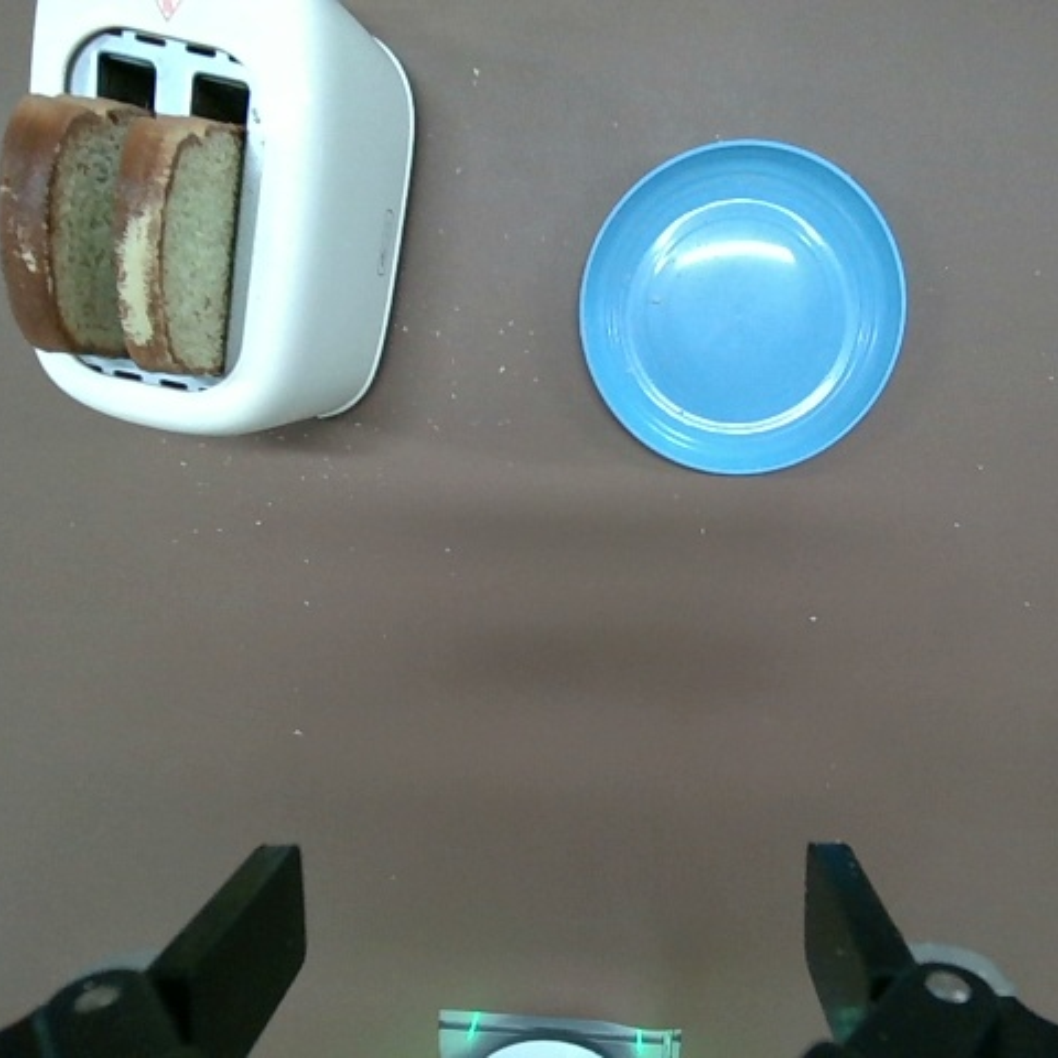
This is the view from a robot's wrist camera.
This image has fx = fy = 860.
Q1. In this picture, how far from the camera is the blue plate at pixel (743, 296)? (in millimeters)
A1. It's 534 millimeters away.

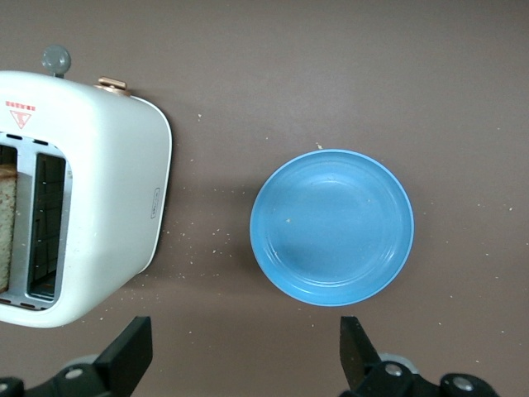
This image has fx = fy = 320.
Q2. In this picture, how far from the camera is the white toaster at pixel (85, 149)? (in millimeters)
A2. It's 256 millimeters away.

